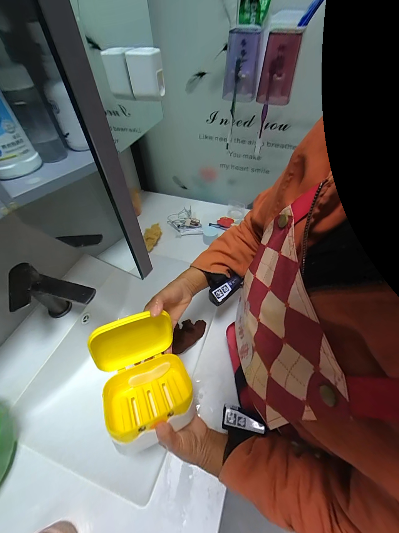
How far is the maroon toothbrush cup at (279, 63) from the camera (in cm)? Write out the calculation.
Opposite edges: (286, 30), (271, 105)
Physical span ≈ 15.2 cm
Span in pixels = √((286 − 271)² + (105 − 30)²) = 76 px
Focal length ≈ 220 px
Distance = focal length × physical span / span in pixels = 220 × 15.2 / 76 = 44.0 cm
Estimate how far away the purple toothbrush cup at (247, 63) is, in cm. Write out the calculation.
Opposite edges: (245, 26), (238, 101)
Physical span ≈ 15.5 cm
Span in pixels = √((245 − 238)² + (101 − 26)²) = 75 px
Distance = focal length × physical span / span in pixels = 220 × 15.5 / 75 = 45.5 cm
